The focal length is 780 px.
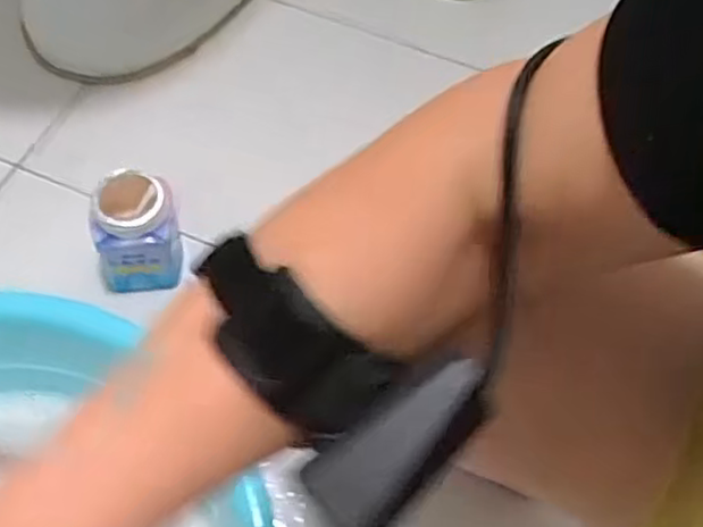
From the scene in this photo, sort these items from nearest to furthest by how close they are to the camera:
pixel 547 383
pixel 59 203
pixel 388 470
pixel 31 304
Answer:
pixel 388 470 → pixel 547 383 → pixel 31 304 → pixel 59 203

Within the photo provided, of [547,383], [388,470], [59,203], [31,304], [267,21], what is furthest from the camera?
[267,21]

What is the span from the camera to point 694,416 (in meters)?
0.380

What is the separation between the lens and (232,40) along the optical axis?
105.1 cm

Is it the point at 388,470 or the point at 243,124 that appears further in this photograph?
the point at 243,124

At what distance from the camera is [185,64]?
105.3 cm

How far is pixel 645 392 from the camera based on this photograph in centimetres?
38.1

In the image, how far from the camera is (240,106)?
3.705ft

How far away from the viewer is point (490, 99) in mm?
271

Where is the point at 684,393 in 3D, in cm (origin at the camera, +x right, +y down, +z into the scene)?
(16.0, 6.3, 37.7)

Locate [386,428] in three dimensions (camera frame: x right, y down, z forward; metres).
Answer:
(0.011, 0.054, 0.252)

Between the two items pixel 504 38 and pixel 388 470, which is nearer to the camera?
pixel 388 470

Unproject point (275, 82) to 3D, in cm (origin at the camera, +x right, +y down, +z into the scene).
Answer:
(-11.0, -26.2, 111.9)

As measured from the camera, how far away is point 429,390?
253 millimetres

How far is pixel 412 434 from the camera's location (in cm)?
25.2

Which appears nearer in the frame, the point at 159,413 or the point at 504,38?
the point at 159,413

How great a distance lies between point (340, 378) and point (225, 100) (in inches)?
36.24

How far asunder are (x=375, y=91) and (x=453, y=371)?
37.21 inches

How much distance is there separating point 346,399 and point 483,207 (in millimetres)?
79

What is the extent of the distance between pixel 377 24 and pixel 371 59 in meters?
0.058

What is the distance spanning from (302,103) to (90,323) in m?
0.624

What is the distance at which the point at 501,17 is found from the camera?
106.4cm

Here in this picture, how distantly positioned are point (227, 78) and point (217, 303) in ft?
2.910
